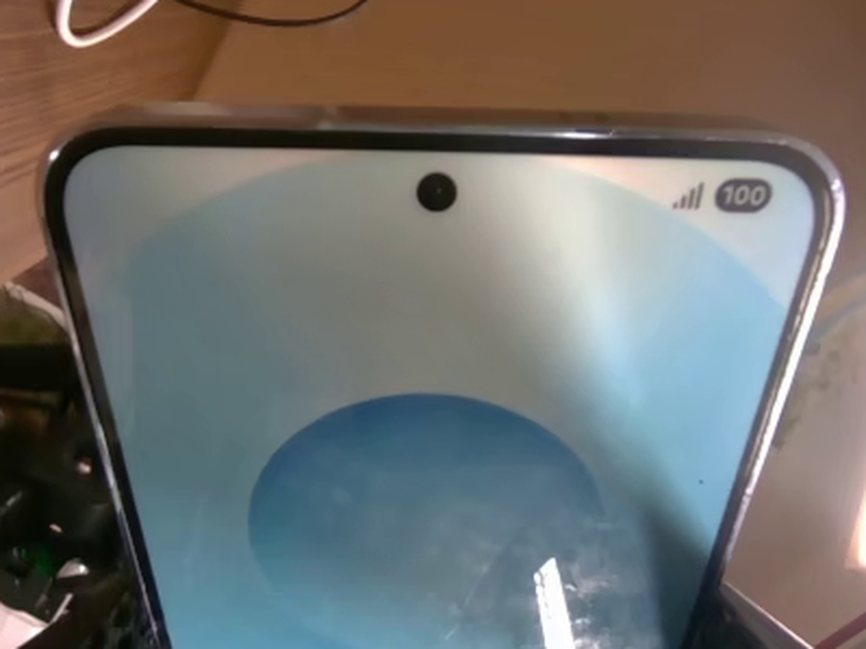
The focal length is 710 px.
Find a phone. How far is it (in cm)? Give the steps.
Pixel: (437, 328)
Edges: (98, 427), (769, 427)
Span in the image = 769 - 98 = 671 px
Actual span ≈ 7.0 cm
Distance from the camera = focal length × actual span / span in the image = 710 × 7.0 / 671 = 7.4 cm
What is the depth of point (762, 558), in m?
2.67
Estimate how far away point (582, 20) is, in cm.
76.1
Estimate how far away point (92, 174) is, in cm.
6.3
